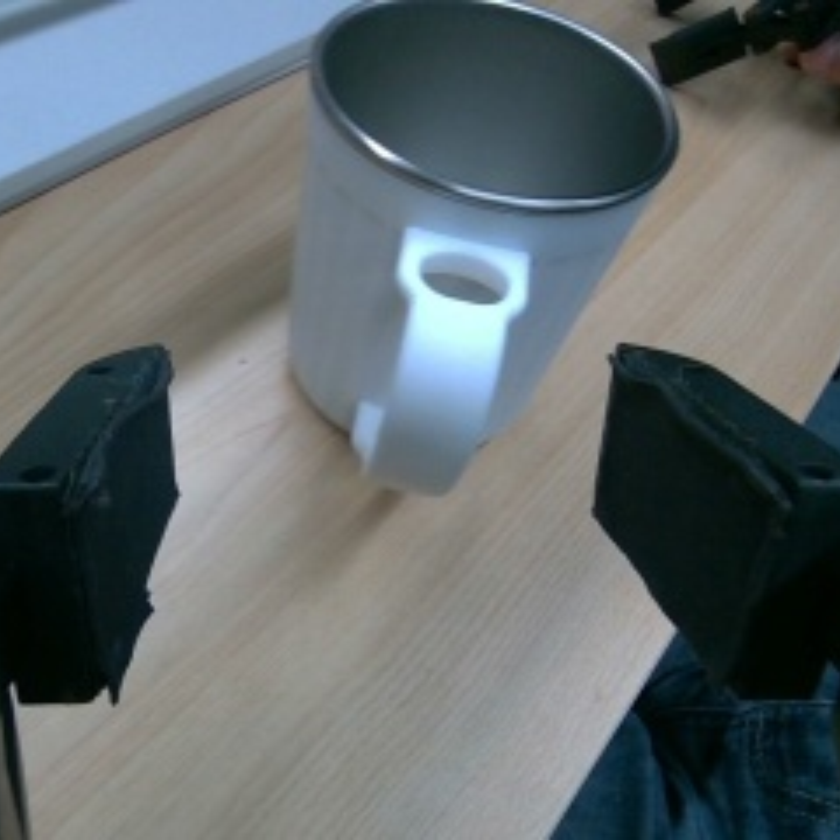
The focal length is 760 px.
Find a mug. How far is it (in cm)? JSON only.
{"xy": [404, 288], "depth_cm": 15.4}
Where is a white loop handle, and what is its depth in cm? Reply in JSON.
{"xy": [463, 278], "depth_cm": 16.2}
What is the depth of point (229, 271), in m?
0.270
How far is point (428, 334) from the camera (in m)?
0.149
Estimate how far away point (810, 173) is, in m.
0.359
